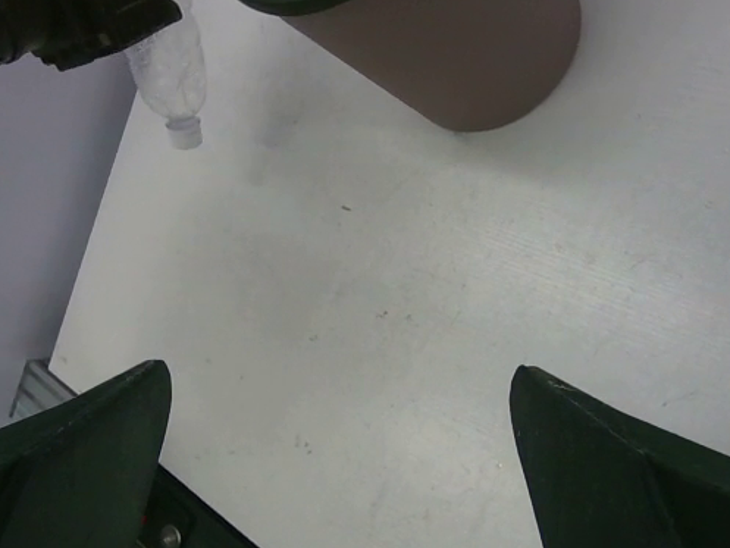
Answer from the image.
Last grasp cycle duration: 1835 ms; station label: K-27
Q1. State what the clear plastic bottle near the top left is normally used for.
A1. Holding drinks

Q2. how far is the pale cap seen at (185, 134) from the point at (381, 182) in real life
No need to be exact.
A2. about 0.20 m

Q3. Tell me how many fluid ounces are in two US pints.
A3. There are 32 US fluid ounces in two US pints.

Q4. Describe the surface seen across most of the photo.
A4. It is a white, slightly scuffed flat surface with small dark marks.

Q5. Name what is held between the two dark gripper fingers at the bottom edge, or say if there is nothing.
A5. Nothing

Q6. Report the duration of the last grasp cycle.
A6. 1835 ms

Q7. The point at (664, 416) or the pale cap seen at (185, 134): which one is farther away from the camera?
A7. the pale cap seen at (185, 134)

